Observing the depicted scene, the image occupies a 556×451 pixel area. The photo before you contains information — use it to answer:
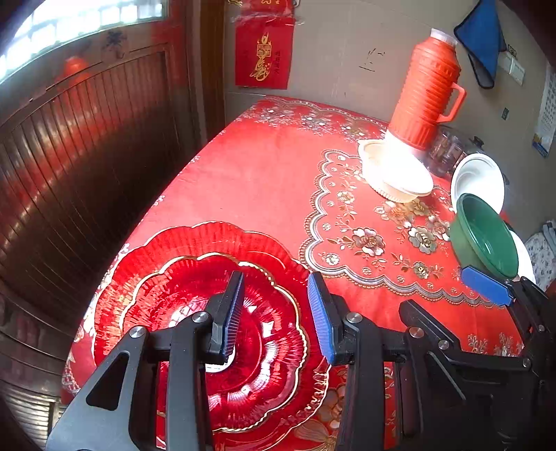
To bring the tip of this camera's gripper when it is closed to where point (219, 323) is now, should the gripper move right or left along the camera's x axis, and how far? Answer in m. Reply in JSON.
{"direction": "left", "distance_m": 0.021}

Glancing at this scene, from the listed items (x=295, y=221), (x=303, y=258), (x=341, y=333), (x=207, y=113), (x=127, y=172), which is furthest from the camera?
(x=207, y=113)

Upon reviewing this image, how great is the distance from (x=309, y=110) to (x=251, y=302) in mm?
532

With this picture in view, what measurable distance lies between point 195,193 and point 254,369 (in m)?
0.237

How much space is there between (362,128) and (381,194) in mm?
281

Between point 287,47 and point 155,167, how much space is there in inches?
20.89

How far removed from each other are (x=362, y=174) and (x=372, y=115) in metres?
0.384

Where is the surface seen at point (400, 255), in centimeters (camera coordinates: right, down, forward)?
(16.6, 3.8, 24.7)

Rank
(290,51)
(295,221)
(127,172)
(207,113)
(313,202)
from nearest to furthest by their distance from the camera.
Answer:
(295,221) < (313,202) < (127,172) < (290,51) < (207,113)

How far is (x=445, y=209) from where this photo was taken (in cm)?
32.3

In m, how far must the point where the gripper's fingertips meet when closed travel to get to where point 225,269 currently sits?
0.086

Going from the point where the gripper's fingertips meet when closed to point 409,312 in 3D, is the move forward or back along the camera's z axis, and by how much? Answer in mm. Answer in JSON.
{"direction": "back", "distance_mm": 22}

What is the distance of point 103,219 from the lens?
1.220ft

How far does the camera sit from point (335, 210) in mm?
289

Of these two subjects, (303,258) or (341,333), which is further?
(303,258)

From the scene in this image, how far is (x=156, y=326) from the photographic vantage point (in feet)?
0.558

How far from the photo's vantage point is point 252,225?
0.260 meters

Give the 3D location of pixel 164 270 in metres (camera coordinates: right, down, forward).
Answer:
(-0.110, 0.043, 0.190)

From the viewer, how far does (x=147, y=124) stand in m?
0.429

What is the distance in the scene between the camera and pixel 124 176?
0.413 m

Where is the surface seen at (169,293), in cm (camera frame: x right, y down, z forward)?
(-10.7, 6.7, 19.0)

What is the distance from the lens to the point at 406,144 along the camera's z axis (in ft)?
1.376

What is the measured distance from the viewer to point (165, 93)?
0.439 metres

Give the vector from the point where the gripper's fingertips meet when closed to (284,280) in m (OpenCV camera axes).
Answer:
(0.008, 0.012, 0.053)

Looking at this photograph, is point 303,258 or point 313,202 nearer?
point 303,258

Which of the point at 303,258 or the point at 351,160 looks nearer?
the point at 303,258

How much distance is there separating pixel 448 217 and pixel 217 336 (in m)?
0.427
